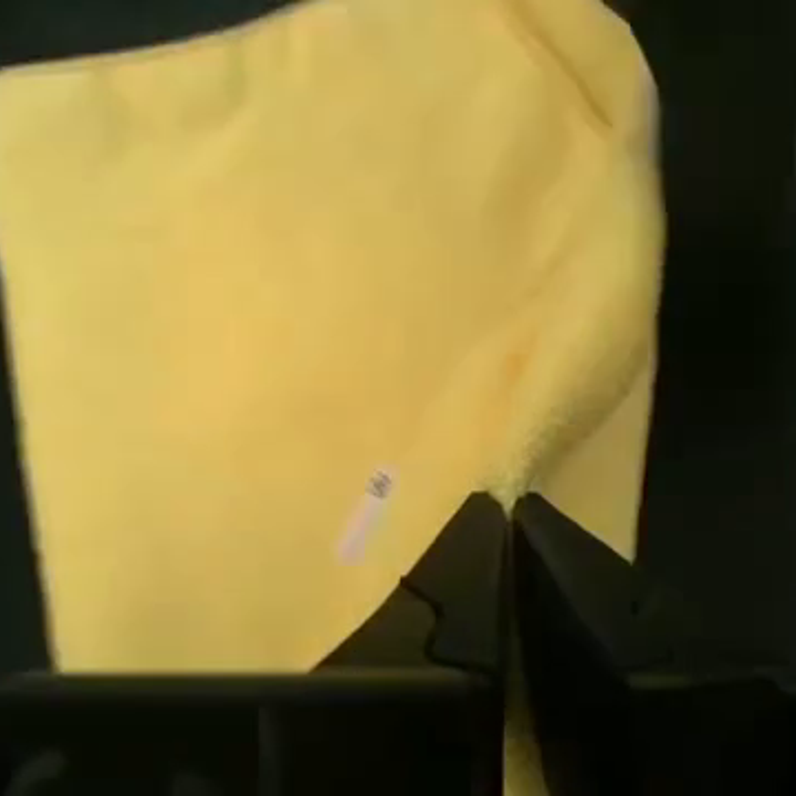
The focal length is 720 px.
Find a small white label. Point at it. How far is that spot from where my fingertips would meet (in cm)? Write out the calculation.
Where the fingertips would meet: pixel (508, 530), depth: about 11.0 cm
Small white label: pixel (363, 520), depth: about 15.9 cm
Forward = object depth - fingertip depth = 15.9 - 11.0 = 4.9 cm
Right of the fingertips: about -2.7 cm
Down from the fingertips: about 0.6 cm
Total distance = sqrt(forward^2 + right^2 + down^2) = sqrt(4.9^2 + (-2.7)^2 + 0.6^2) = 5.6 cm
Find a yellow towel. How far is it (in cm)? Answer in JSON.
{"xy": [326, 206], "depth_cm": 18.7}
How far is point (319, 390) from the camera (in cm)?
17.1
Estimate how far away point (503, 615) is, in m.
0.07
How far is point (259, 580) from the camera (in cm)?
15.8
